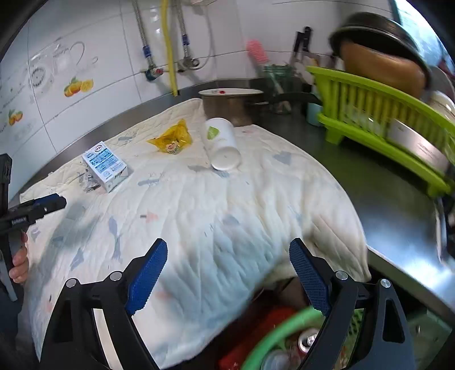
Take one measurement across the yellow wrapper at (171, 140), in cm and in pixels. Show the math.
Actual size ≈ 7.9 cm
Opposite edges: (158, 149), (188, 130)
Size in pixels = √((188 − 158)² + (149 − 130)²) = 36 px
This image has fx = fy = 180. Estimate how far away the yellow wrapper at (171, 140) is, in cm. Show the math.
Depth = focal length × actual size / size in pixels = 180 × 7.9 / 36 = 39.5 cm
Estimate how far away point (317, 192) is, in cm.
22.9
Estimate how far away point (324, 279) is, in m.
0.067
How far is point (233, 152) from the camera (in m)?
0.281
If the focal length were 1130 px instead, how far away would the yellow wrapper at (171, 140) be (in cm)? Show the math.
Depth = focal length × actual size / size in pixels = 1130 × 7.9 / 36 = 248.0 cm
